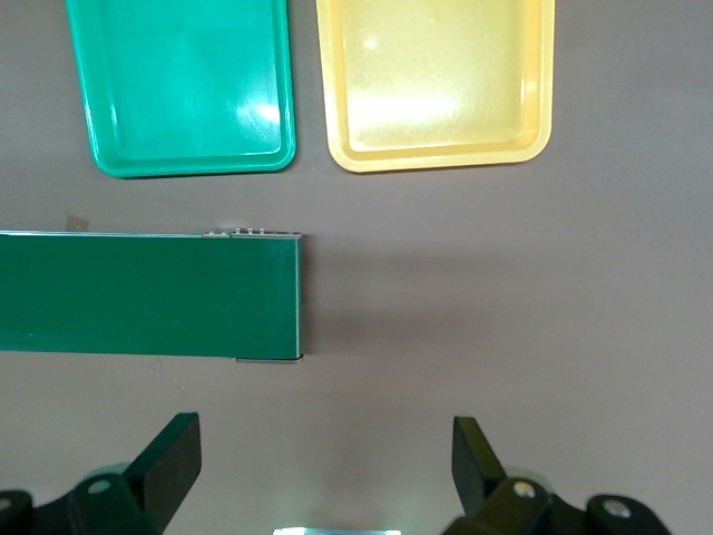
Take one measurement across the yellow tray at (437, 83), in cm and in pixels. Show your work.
True size ≈ 26.5 cm
Edge pixels: (324, 86), (550, 86)
Size in pixels = 550 - 324 = 226 px
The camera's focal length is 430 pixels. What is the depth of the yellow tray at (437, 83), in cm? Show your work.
Depth = focal length * true size / size in pixels = 430 * 26.5 / 226 = 50.4 cm
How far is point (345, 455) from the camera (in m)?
0.634
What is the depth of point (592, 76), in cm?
51.6
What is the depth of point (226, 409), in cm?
62.2
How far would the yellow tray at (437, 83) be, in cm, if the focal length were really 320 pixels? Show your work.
Depth = focal length * true size / size in pixels = 320 * 26.5 / 226 = 37.5 cm
